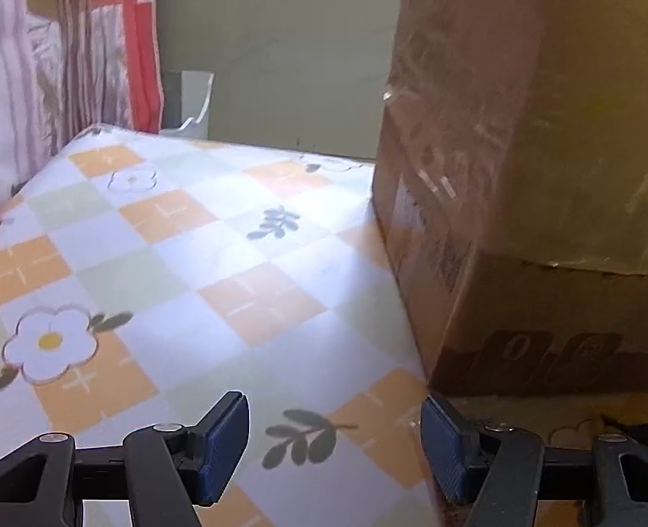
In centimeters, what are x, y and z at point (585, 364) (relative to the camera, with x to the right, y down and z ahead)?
(13.7, 5.2, 24.4)

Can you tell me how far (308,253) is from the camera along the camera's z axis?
34.1cm

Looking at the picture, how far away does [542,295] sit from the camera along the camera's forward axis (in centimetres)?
21.1

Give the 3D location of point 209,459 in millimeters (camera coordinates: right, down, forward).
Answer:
(-25, 41, 103)

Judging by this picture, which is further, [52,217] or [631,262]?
[52,217]

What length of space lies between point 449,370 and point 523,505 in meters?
0.174

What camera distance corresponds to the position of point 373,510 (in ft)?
0.671

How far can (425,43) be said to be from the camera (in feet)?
0.862

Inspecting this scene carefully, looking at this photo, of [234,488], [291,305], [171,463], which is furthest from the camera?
[291,305]

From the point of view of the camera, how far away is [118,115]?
585 millimetres

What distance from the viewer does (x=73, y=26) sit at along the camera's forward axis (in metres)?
0.440

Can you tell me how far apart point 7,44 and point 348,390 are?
0.379 meters

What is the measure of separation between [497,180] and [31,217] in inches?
12.53

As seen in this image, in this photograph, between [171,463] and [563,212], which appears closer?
[171,463]

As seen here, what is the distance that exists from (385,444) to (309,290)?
4.38 inches

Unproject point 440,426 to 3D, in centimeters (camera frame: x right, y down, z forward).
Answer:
(2.8, 3.9, 11.9)

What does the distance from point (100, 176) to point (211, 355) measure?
0.700 feet

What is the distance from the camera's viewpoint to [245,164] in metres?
0.432

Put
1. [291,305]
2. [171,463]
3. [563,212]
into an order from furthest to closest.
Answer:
[291,305] → [563,212] → [171,463]

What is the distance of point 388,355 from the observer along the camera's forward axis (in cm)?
27.8

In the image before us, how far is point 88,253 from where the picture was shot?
0.314 metres

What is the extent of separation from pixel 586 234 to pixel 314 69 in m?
1.256

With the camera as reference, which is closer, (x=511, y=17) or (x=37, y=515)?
(x=37, y=515)
